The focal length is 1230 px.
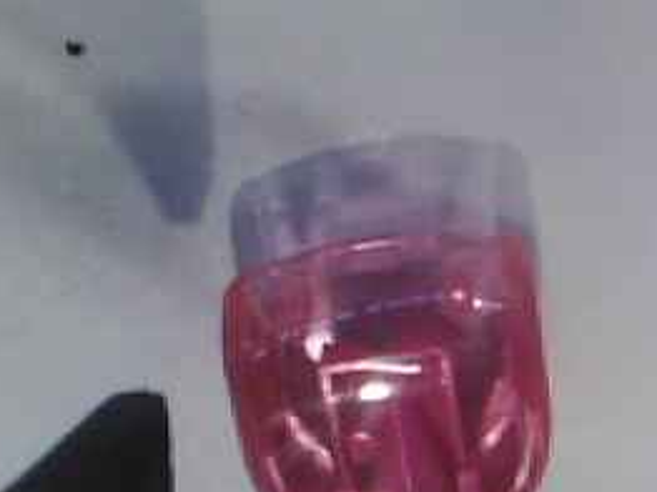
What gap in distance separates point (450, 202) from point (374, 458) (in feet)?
0.10

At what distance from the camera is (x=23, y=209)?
15.0cm

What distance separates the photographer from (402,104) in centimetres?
14.3

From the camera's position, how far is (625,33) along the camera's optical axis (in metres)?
0.14

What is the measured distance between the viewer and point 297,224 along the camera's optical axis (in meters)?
0.15

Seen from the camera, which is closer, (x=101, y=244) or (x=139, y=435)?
(x=139, y=435)

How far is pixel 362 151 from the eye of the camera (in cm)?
14.5

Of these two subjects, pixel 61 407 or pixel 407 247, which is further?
pixel 61 407

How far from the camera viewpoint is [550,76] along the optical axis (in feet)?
0.46

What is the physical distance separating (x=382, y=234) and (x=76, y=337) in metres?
0.04

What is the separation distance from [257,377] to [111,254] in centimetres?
2.4

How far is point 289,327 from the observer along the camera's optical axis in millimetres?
141

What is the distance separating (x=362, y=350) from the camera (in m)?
0.14

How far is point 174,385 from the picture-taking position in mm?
160

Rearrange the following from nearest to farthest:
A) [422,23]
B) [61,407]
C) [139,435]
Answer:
[139,435]
[422,23]
[61,407]

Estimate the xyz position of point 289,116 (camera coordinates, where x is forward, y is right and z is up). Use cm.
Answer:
(14.4, -0.5, 1.5)

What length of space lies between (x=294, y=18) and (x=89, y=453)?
5.6 centimetres

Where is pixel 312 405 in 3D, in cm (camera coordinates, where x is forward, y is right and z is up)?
(14.3, -0.2, -1.8)

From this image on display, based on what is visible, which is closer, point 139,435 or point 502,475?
point 139,435

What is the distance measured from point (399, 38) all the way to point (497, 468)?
5.1cm

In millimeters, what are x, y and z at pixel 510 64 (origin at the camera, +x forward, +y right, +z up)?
(140, 21, 21)

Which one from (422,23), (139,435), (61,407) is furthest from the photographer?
(61,407)
